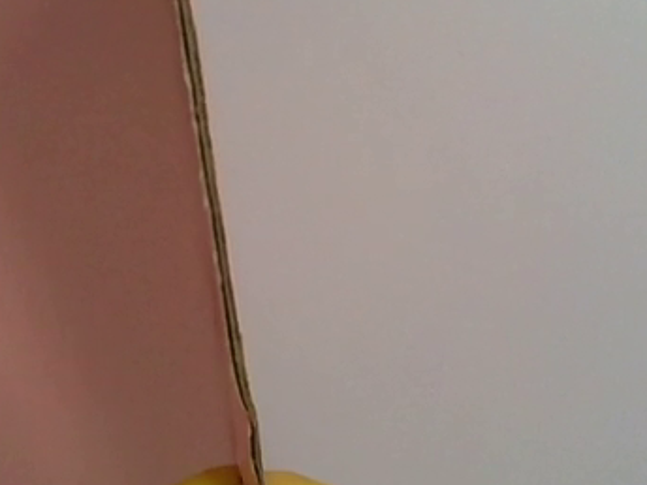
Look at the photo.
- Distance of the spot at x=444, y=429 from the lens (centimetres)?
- 54.7 centimetres.
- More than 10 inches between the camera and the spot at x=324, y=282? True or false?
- True.
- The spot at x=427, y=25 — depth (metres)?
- 0.503 metres.
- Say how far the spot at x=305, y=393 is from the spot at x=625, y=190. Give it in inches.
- 10.5 inches.
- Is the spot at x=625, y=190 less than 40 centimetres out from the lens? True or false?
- False.
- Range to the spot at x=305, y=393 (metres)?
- 0.568 metres.
